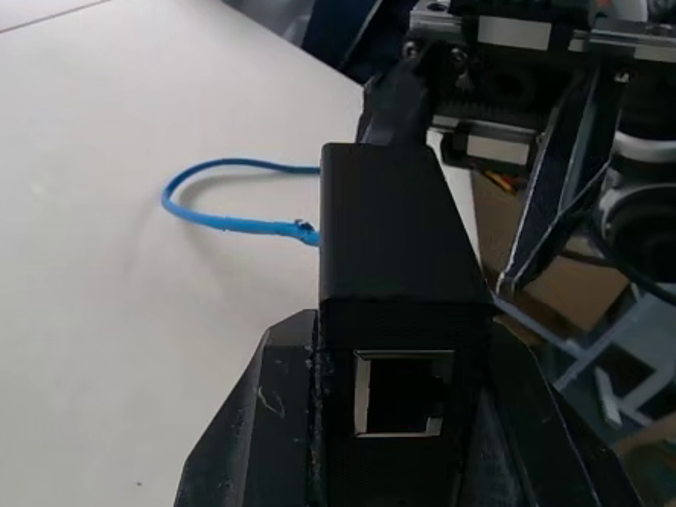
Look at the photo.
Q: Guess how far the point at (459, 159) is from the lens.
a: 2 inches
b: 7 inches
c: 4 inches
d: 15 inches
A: b: 7 inches
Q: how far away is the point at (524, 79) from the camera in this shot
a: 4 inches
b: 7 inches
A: b: 7 inches
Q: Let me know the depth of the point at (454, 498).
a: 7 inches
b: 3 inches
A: b: 3 inches
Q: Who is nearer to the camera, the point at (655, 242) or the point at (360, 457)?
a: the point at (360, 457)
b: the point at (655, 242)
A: a: the point at (360, 457)
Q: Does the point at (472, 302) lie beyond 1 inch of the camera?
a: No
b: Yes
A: b: Yes
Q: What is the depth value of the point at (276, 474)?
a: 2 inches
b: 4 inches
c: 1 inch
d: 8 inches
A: a: 2 inches
